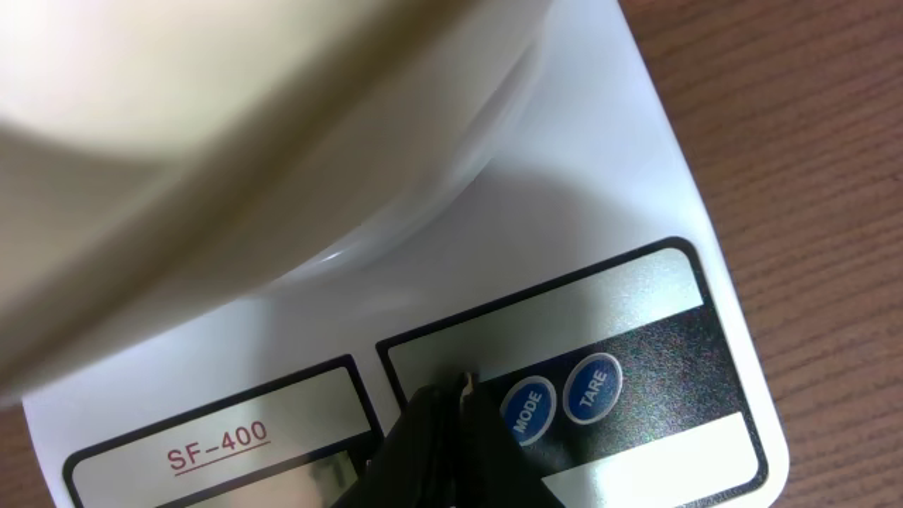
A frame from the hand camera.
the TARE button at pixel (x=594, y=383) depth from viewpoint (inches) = 4
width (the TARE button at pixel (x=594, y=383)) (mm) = 15
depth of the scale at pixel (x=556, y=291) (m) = 0.09
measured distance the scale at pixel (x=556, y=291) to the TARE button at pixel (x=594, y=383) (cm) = 2
